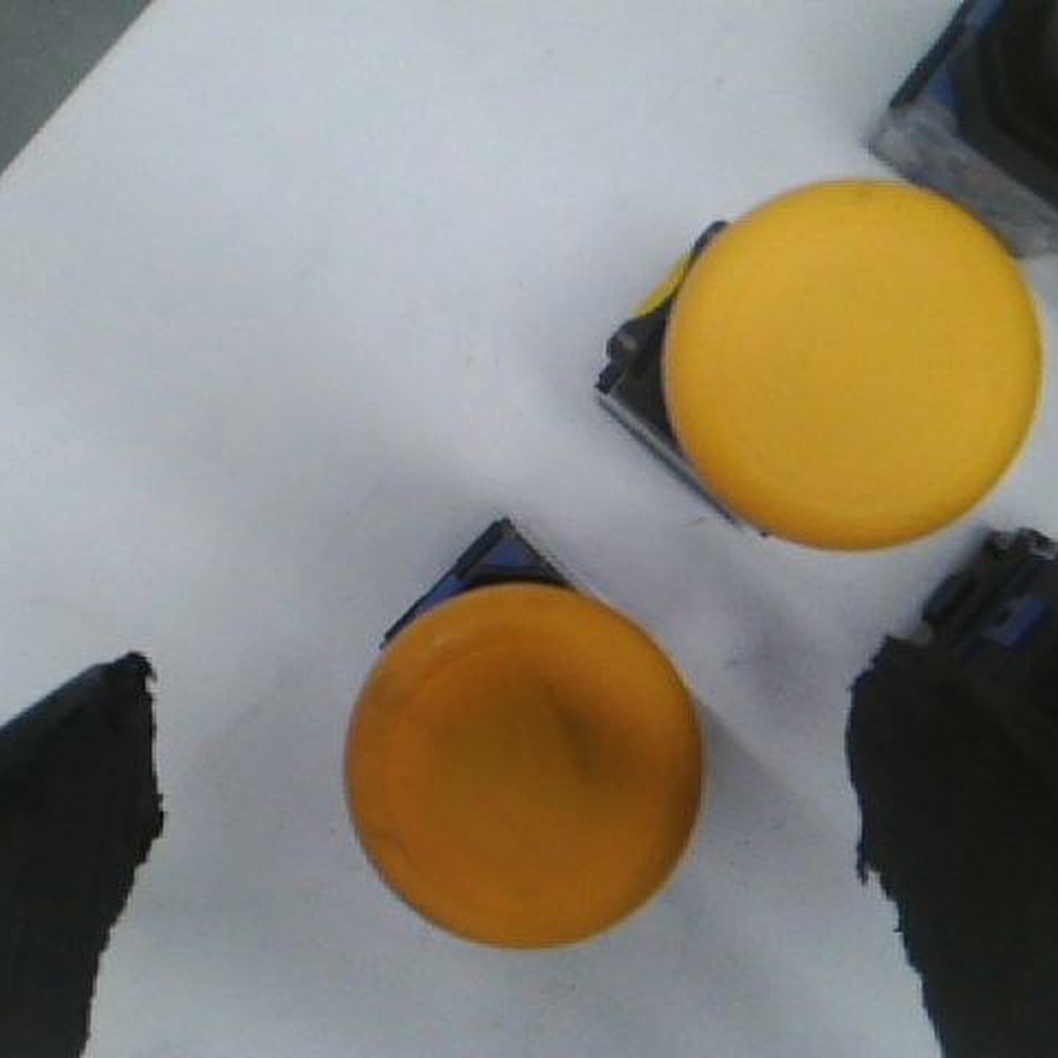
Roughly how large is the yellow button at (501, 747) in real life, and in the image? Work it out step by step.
Actual size ≈ 3.8 cm
Edge pixels: (384, 644), (659, 885)
Size in pixels = √((659 - 384)² + (885 - 644)²) = 366 px
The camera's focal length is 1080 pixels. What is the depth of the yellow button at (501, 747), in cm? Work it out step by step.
Depth = focal length × actual size / size in pixels = 1080 × 3.8 / 366 = 11.2 cm
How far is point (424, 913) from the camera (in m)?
0.12
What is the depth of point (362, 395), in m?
0.19
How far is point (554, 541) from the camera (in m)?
0.19
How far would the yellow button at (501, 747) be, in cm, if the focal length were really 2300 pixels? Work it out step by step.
Depth = focal length × actual size / size in pixels = 2300 × 3.8 / 366 = 23.9 cm
